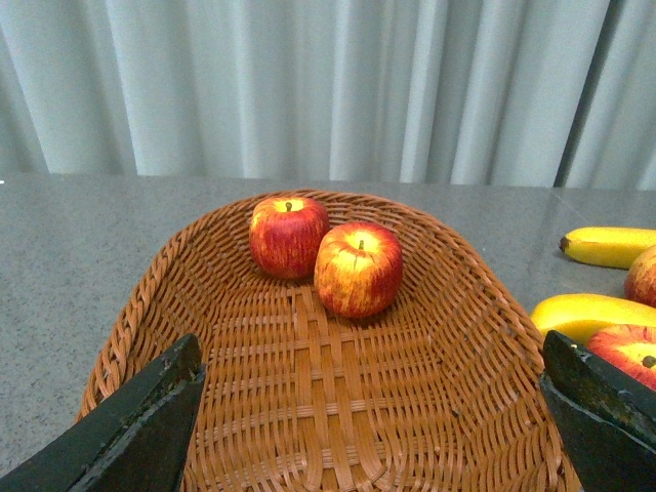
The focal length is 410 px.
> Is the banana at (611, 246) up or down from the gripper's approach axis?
Down
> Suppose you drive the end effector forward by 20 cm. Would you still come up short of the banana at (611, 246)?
Yes
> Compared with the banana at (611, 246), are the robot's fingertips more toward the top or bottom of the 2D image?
Bottom
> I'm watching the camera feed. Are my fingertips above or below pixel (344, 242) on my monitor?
Below
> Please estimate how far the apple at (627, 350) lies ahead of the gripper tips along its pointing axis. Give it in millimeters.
About 115 mm
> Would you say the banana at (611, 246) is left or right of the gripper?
Right
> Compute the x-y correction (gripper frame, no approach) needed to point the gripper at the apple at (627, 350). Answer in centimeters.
18.3 cm to the right, 11.4 cm down
